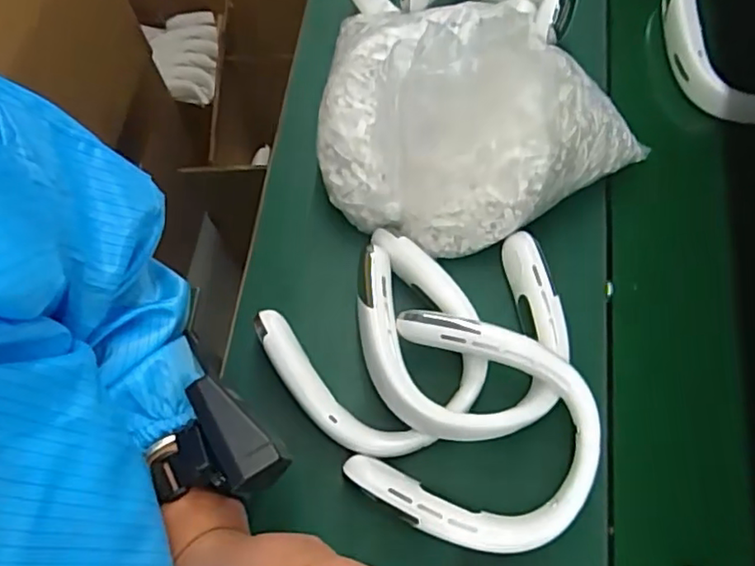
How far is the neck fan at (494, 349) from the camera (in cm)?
54.6
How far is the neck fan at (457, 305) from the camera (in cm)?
59.2
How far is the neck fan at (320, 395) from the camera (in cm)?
61.9
